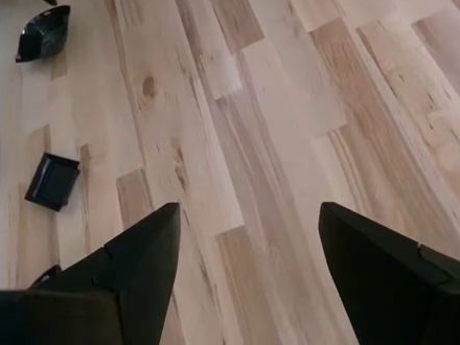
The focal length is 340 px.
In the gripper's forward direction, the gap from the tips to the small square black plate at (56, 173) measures 28.1 centimetres.
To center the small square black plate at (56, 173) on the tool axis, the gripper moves 21.3 centimetres to the left and 10.7 centimetres down.
